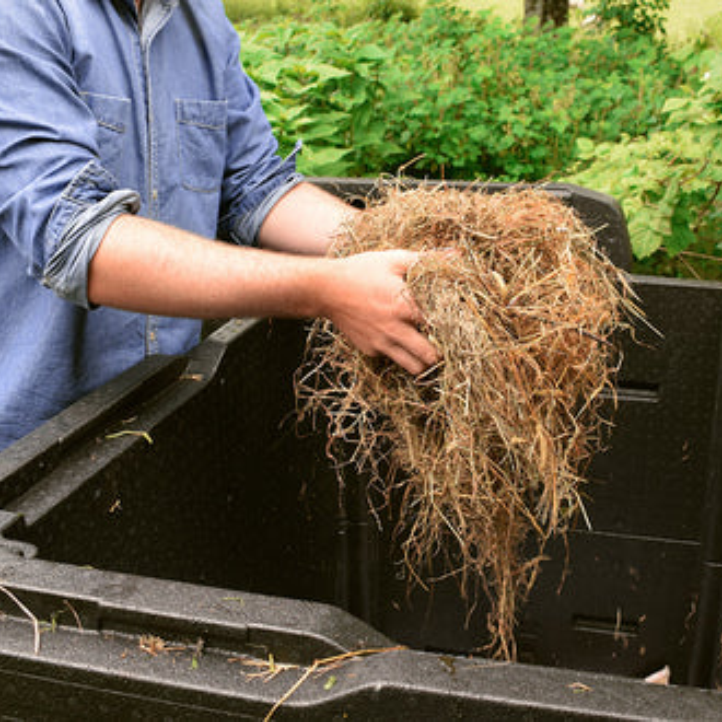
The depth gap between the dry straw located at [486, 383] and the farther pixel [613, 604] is 0.53 metres.
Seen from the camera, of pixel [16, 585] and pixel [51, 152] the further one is pixel [51, 152].
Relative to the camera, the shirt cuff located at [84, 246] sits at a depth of 1.51 metres.
